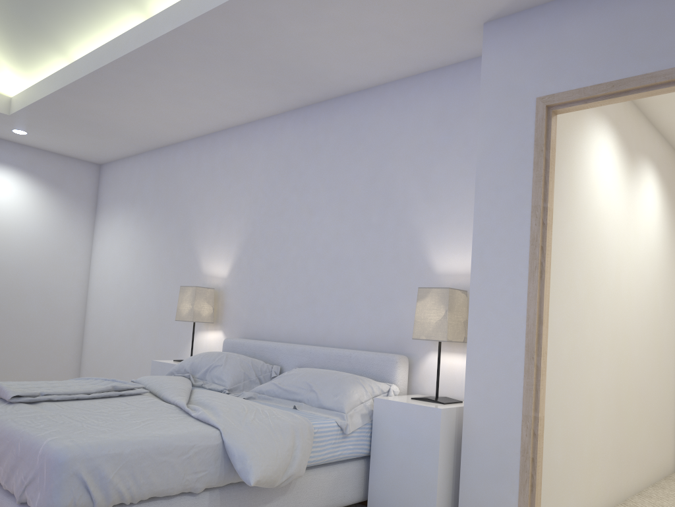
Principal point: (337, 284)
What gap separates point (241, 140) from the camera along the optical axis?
464 centimetres

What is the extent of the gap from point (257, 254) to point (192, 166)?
1.25 m

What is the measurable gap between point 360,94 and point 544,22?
1.39 meters

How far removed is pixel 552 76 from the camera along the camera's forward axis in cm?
265

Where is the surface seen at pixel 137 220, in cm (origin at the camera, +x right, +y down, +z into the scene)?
(-192, -62, 562)

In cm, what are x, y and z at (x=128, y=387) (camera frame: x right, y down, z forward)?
(-107, 53, 298)

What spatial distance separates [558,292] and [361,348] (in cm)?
126

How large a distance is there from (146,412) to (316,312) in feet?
5.19

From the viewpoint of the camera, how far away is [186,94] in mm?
4112

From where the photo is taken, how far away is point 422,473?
9.05ft

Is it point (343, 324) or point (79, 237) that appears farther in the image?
point (79, 237)

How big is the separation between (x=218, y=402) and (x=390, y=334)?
3.90 ft

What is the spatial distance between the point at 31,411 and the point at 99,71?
242 cm

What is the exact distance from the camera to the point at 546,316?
2.61 m

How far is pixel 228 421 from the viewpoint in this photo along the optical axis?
241cm

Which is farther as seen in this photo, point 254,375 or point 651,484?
point 651,484

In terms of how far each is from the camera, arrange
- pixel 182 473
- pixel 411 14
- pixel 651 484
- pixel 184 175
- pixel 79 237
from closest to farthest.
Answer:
1. pixel 182 473
2. pixel 411 14
3. pixel 651 484
4. pixel 184 175
5. pixel 79 237

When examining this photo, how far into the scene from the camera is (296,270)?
407 cm

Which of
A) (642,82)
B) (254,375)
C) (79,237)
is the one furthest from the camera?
(79,237)

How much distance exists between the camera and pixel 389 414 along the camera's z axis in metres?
2.92

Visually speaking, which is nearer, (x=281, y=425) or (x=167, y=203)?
(x=281, y=425)

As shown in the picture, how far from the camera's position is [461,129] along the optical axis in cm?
329

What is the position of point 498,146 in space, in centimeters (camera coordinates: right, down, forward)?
(77, -66, 279)
